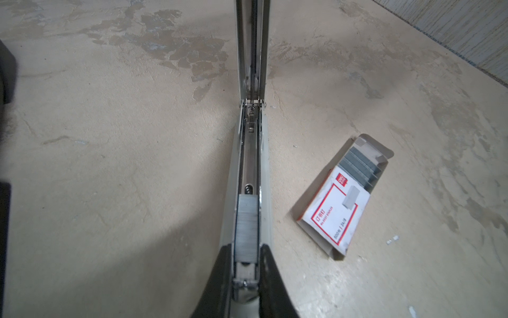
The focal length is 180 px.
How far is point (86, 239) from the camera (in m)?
0.122
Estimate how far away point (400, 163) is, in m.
0.207
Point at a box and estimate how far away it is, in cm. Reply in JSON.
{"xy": [329, 220], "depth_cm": 14.5}
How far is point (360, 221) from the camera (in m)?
0.165
